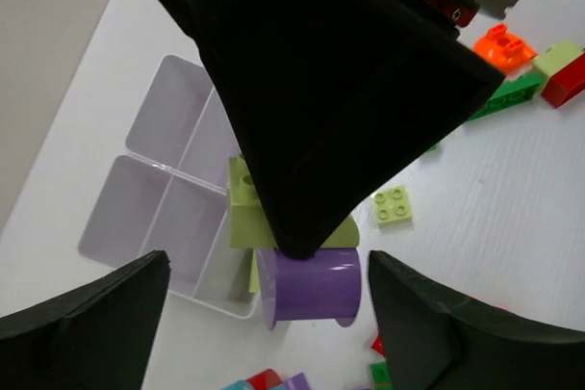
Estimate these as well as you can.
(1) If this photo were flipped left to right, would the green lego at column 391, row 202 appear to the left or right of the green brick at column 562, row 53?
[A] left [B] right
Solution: B
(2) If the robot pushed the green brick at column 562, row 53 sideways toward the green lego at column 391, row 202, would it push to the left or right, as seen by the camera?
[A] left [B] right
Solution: A
